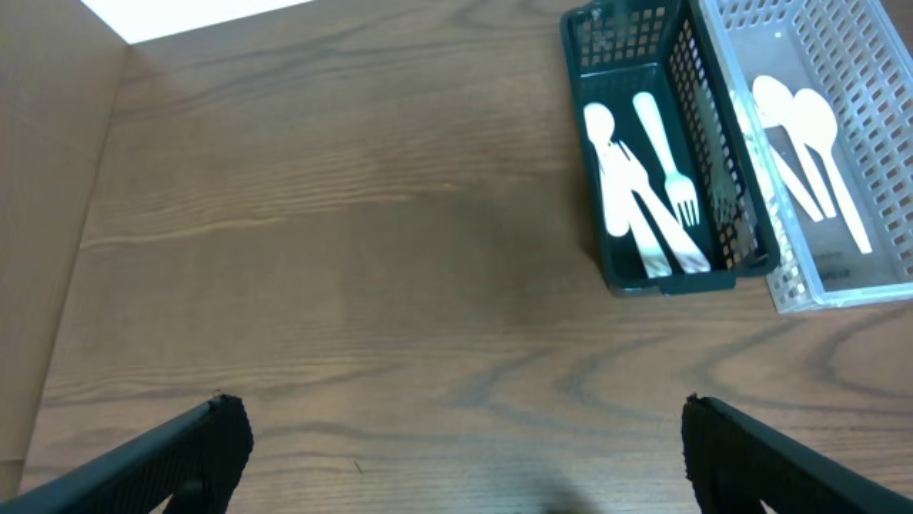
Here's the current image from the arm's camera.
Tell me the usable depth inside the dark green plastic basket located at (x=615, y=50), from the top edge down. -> roughly 3 inches
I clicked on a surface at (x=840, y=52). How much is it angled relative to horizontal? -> roughly 86 deg
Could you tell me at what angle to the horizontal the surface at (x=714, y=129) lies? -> roughly 86 deg
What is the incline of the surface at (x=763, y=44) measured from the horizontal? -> roughly 1 deg
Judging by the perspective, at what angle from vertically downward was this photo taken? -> roughly 23 deg
